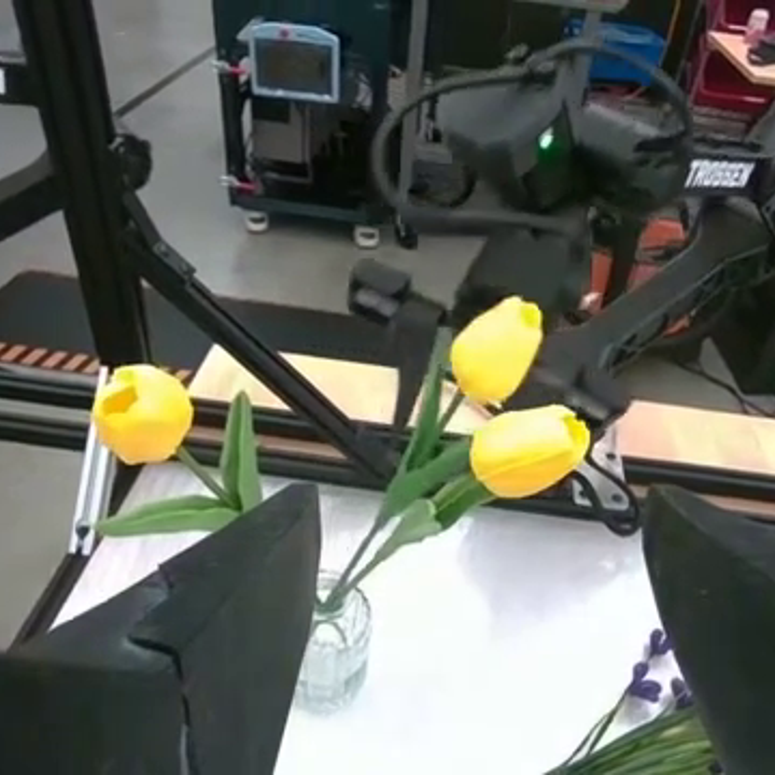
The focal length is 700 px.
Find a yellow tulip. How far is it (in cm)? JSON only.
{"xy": [530, 444], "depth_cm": 27.4}
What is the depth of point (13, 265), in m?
2.459
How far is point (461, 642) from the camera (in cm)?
52.4
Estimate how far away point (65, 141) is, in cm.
45.5
